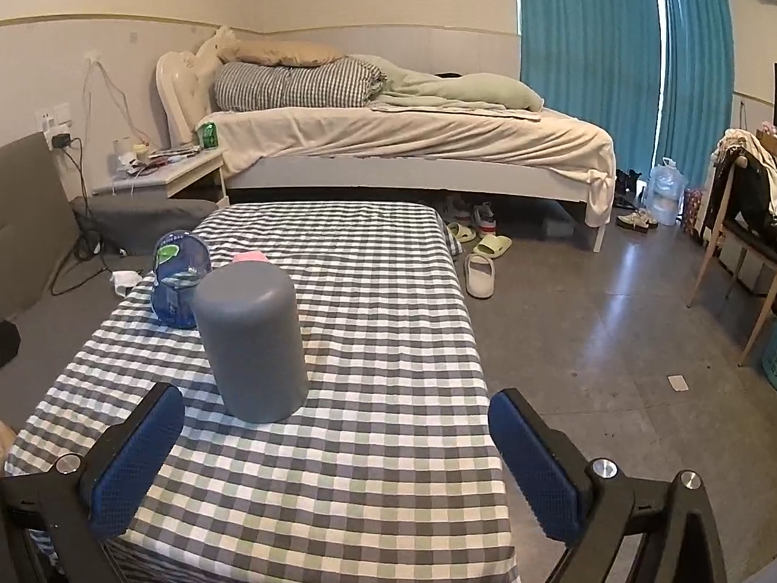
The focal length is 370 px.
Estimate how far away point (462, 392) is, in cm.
26.7
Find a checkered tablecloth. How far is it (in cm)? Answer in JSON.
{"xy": [368, 452], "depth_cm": 22.8}
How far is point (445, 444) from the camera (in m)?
0.228
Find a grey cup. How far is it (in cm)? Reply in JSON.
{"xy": [253, 343], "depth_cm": 21.7}
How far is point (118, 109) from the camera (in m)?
1.228
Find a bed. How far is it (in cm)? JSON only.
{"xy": [397, 137], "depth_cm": 145.0}
